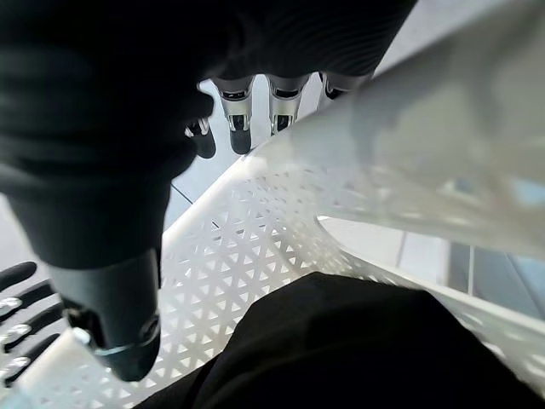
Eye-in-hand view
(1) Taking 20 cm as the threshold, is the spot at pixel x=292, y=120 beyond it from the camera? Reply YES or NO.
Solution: NO
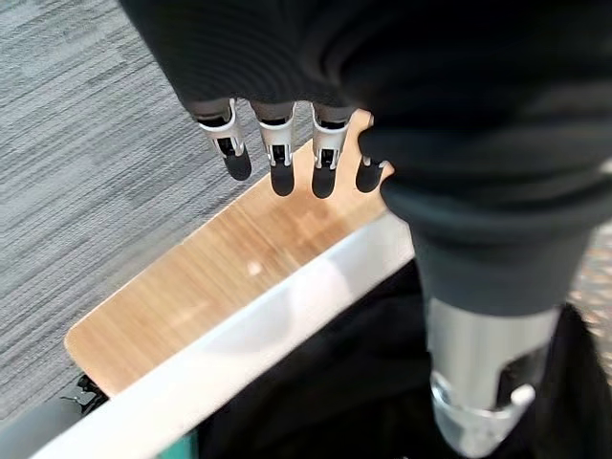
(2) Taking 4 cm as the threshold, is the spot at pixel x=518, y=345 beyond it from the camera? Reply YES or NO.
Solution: YES
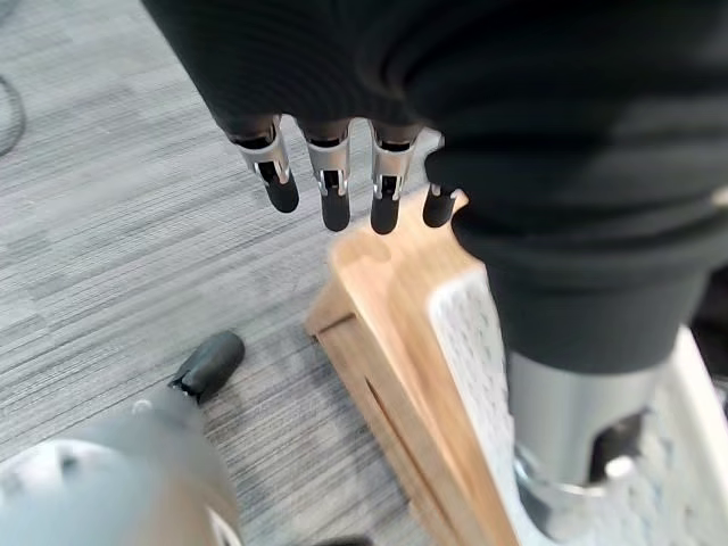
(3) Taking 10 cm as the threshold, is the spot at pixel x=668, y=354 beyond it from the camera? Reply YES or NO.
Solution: NO
